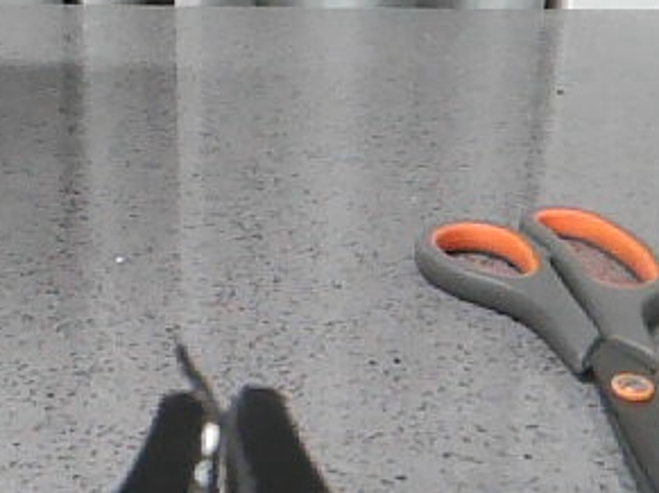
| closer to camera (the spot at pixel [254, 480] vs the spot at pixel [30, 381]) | the spot at pixel [254, 480] |
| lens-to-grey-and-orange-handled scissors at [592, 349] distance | 327 mm |
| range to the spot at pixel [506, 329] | 353 mm |
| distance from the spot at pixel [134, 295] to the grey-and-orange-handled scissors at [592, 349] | 142 mm |
